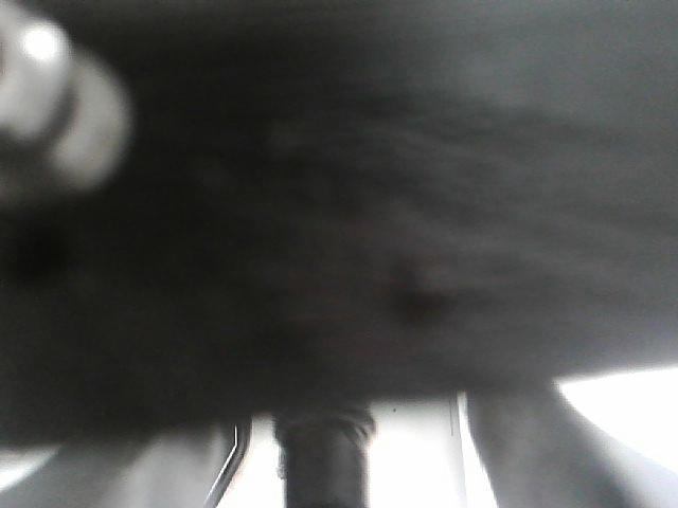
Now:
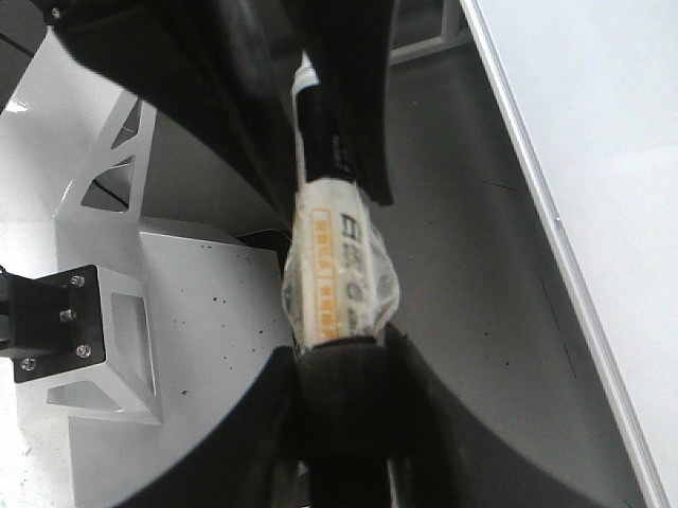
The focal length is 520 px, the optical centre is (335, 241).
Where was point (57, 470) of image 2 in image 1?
out of view
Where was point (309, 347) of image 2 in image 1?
moved
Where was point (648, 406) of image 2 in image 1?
out of view
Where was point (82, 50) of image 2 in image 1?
moved
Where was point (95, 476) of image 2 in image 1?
out of view
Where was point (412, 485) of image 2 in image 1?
on the gripper
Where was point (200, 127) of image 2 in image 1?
moved
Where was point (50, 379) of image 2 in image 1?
out of view
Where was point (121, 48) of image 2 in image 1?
moved
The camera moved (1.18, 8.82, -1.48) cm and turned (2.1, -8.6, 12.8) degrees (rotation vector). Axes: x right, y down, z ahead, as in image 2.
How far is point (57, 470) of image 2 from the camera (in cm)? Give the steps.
Same point in image 1: out of view, so can't triangulate
Estimated depth ≈ 44.2 cm
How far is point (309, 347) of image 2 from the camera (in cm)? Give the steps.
Same point in image 1: it moved, so can't triangulate
Estimated depth ≈ 10.6 cm
